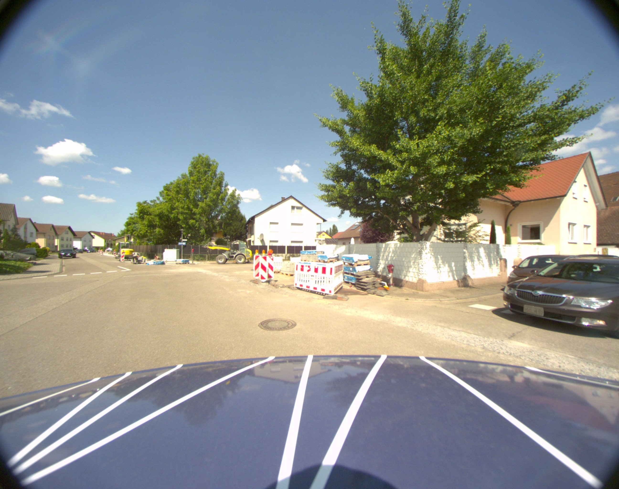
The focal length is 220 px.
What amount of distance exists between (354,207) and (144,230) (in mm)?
28973

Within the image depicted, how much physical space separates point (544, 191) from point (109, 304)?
953 inches

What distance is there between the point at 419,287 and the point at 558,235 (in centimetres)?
1348

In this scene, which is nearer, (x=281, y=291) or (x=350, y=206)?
(x=281, y=291)

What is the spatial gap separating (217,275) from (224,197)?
61.2ft

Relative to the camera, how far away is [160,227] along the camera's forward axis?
32477 mm

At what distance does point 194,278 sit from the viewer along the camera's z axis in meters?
12.1

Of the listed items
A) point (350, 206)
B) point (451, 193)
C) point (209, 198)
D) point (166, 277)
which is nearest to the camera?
point (451, 193)

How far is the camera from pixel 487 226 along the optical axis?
1532 centimetres

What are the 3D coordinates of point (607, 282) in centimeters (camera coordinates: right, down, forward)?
(755, 91, 553)

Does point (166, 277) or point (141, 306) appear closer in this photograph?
point (141, 306)

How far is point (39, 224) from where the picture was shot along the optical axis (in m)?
70.1

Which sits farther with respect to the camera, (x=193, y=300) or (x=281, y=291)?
(x=281, y=291)

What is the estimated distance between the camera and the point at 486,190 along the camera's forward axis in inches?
303

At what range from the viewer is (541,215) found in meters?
14.9

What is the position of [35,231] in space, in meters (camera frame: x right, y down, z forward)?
(-76.03, -4.40, 60.02)

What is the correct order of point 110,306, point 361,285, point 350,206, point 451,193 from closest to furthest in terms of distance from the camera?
point 110,306
point 451,193
point 361,285
point 350,206

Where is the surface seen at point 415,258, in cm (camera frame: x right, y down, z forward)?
(425, 46, 882)

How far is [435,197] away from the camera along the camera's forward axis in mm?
8129

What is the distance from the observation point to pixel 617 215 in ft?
73.2

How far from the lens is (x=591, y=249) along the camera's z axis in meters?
17.1

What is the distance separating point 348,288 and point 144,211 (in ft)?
97.3

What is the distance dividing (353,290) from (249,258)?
1612cm
